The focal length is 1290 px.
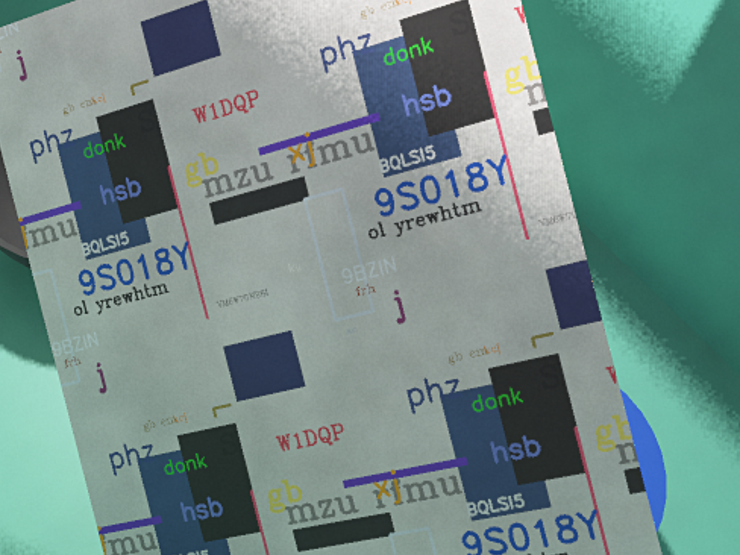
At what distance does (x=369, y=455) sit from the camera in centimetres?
46.2

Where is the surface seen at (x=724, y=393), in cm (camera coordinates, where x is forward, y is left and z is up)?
(61.2, -16.7, -5.5)

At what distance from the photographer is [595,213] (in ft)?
2.137

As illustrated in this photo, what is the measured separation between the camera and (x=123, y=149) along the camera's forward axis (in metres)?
0.482

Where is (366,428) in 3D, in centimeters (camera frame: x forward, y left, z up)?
(46.2, 0.1, -5.4)

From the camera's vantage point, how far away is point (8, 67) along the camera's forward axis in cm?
49.5

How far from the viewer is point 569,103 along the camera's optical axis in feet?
2.043

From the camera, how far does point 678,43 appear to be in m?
0.536

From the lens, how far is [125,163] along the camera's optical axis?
482mm

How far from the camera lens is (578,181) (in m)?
0.649

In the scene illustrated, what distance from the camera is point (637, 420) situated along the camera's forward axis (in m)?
0.547
